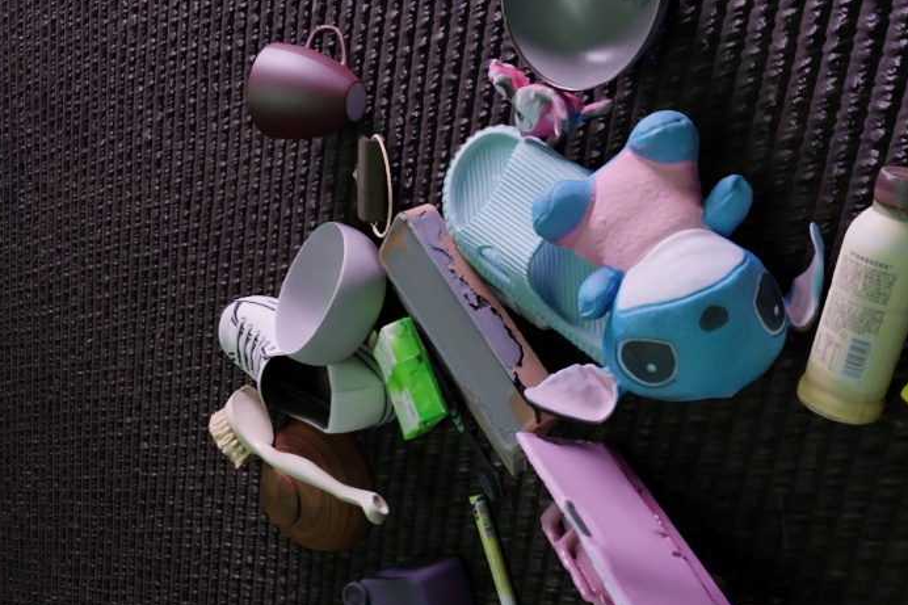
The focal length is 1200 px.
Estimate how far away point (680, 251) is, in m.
0.772
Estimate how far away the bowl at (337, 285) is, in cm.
111.7
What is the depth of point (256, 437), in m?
1.116
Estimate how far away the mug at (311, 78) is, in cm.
110.0
